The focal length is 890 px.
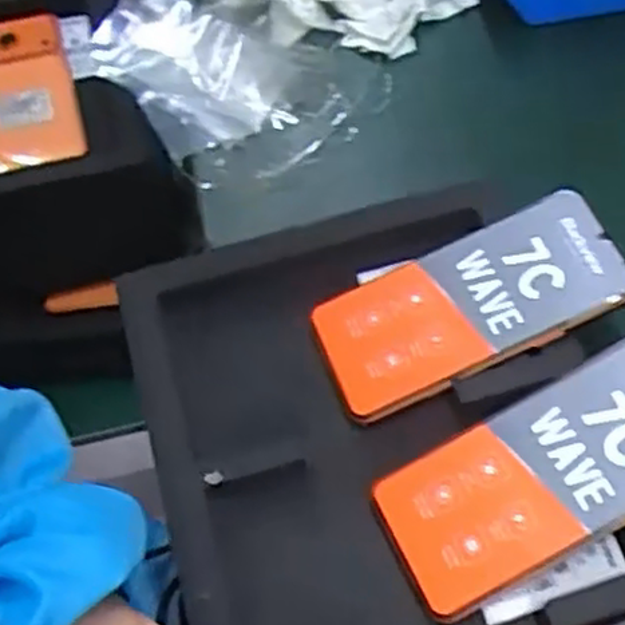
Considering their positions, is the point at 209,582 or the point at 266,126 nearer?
the point at 209,582

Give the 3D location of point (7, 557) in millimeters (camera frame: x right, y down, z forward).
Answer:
(-118, 95, 357)

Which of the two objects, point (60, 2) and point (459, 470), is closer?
point (459, 470)

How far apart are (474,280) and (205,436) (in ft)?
0.524

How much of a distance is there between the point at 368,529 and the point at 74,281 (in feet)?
1.235

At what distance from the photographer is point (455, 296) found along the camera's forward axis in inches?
18.35

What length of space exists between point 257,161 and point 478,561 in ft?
0.932

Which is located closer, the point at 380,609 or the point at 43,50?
the point at 380,609

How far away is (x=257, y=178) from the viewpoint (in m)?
0.554

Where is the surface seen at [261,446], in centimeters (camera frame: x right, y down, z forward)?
(-2.5, 6.6, 44.3)

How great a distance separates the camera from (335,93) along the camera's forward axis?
564 millimetres

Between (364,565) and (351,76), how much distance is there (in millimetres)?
323

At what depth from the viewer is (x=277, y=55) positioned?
587 mm

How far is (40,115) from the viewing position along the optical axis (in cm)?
66.1

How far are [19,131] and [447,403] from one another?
0.385m

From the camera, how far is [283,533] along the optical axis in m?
0.418

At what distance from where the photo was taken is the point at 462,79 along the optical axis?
0.579 metres

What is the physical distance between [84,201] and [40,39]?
0.464 feet

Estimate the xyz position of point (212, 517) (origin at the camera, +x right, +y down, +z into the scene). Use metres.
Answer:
(-0.046, 0.096, 0.420)

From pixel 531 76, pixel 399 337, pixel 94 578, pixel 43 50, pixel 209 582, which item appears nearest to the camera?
pixel 94 578

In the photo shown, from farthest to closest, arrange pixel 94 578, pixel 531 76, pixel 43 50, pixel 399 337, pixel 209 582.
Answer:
pixel 43 50
pixel 531 76
pixel 399 337
pixel 209 582
pixel 94 578

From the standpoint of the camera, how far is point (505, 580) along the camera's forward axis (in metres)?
0.395

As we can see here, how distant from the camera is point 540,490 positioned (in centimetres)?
40.9
